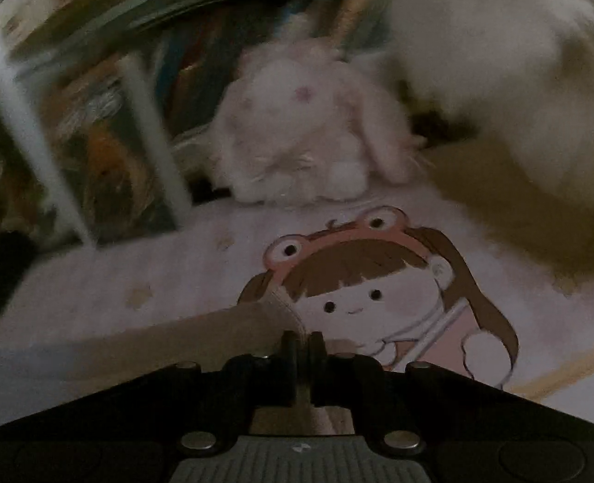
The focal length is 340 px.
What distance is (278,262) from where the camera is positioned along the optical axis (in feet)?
1.05

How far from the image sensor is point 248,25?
15.39 inches

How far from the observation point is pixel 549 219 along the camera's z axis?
242 millimetres

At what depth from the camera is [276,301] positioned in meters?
0.28

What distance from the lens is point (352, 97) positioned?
30.8 cm

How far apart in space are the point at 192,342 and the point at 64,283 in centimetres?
31.9

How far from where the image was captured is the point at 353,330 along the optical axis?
0.787ft

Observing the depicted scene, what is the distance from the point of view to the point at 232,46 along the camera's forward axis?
410 millimetres

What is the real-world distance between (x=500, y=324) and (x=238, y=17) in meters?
0.45

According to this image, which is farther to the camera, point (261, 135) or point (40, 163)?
point (40, 163)

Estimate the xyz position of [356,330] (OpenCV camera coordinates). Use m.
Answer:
(0.043, 0.064, 0.239)

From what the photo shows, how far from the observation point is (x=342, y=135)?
326 mm

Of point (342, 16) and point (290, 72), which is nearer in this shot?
point (290, 72)

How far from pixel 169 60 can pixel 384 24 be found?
0.30 m

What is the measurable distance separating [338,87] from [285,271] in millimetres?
181

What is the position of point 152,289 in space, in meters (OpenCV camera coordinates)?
(-0.156, 0.051, 0.345)

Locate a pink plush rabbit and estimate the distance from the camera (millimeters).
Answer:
(305, 125), 322 millimeters

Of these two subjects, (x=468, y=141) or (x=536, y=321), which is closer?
(x=536, y=321)

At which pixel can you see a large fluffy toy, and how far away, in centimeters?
(542, 88), 17.3 centimeters
